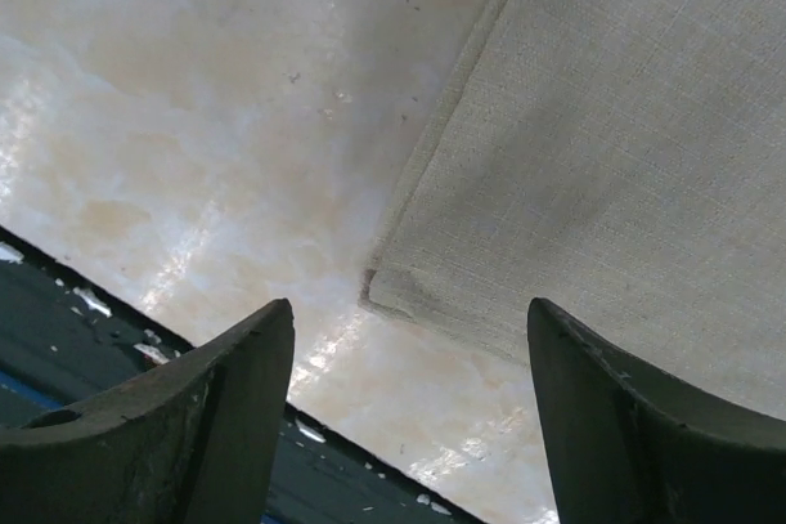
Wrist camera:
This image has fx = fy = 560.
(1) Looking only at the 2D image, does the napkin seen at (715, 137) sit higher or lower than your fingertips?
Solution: higher
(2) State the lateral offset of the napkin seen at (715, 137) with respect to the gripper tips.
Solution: right 8.0 centimetres
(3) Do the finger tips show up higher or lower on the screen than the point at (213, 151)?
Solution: lower
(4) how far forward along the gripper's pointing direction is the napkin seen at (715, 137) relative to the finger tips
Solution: 3.1 centimetres
